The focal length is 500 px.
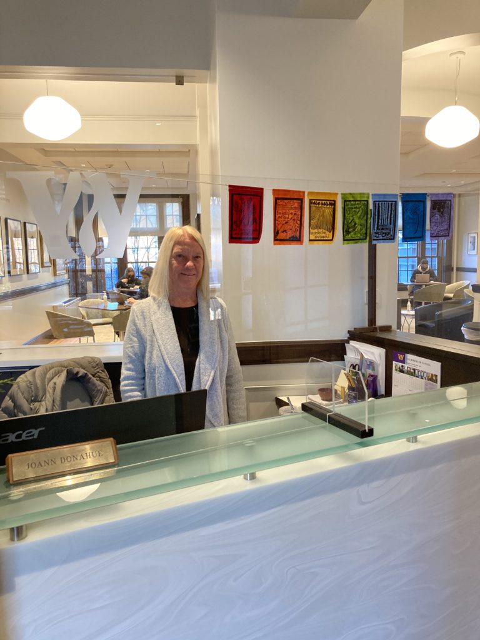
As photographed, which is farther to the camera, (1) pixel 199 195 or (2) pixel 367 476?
(1) pixel 199 195

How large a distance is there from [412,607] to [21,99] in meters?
5.50

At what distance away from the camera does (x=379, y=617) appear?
3.59 ft

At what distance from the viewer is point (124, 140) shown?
219 inches

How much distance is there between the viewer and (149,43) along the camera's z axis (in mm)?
3012

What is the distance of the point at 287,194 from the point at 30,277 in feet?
4.28

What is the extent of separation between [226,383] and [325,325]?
3.36ft

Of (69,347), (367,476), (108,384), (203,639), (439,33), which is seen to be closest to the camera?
(203,639)

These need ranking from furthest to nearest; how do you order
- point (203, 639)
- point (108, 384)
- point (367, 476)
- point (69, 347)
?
point (69, 347)
point (108, 384)
point (367, 476)
point (203, 639)

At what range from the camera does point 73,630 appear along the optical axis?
791mm

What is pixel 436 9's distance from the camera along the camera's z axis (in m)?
3.16

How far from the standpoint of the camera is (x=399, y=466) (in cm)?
111

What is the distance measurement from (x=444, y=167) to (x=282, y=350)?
25.2ft

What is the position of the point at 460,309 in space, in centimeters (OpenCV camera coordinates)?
(121, -6, 277)

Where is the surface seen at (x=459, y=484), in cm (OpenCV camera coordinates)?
(53, 40, 121)

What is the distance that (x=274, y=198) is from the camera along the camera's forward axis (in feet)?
8.27

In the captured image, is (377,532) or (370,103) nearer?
(377,532)

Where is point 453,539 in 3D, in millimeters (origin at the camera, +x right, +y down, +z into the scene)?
(506, 520, 1190)

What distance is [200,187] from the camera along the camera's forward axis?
245 cm

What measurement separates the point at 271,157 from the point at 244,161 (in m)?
0.16

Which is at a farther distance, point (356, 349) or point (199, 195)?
point (356, 349)

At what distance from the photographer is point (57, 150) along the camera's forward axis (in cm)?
614

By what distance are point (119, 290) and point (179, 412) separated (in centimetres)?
122
